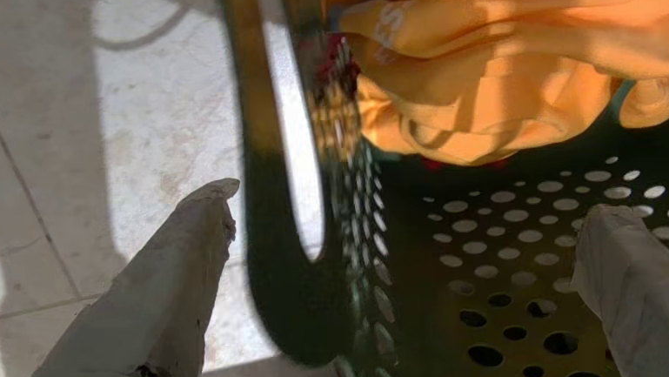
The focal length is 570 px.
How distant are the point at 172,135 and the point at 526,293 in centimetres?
33.1

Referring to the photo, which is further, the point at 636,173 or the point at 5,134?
the point at 5,134

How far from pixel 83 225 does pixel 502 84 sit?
0.393 m

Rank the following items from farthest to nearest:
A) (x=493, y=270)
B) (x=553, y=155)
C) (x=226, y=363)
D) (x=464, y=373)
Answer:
(x=226, y=363) → (x=553, y=155) → (x=493, y=270) → (x=464, y=373)

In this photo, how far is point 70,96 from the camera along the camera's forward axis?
48.3 centimetres

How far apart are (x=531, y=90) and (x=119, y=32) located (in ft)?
1.114

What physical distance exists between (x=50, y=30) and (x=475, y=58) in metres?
0.361

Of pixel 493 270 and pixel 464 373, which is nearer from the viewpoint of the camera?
pixel 464 373

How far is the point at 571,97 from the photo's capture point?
11.59 inches

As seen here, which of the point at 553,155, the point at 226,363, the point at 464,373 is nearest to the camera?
the point at 464,373

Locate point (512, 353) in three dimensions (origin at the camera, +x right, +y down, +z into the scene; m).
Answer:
(0.082, 0.077, 0.253)

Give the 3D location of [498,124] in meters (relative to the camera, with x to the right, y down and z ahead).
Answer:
(0.082, -0.031, 0.285)

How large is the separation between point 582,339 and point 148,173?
0.384 metres

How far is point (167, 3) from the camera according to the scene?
0.472 meters

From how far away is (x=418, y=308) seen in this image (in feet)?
0.939

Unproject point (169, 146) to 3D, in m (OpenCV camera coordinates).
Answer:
(-0.143, -0.035, 0.499)

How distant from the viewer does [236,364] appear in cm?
55.5

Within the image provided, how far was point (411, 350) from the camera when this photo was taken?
256 mm

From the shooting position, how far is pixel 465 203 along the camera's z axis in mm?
407

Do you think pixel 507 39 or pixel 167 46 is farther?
pixel 167 46

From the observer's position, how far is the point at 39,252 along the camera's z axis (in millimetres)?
517

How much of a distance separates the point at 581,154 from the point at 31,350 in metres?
0.532

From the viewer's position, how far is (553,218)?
1.195 feet
